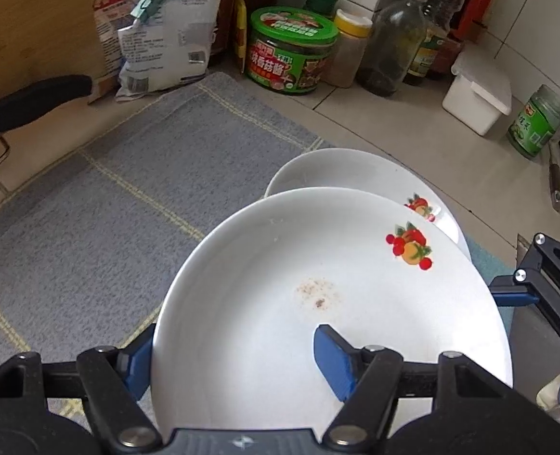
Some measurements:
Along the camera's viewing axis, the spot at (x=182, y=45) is 33 cm out.
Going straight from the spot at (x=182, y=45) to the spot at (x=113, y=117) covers 10 cm.
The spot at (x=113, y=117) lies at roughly 33 cm from the camera.
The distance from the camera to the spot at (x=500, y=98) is 45 cm.
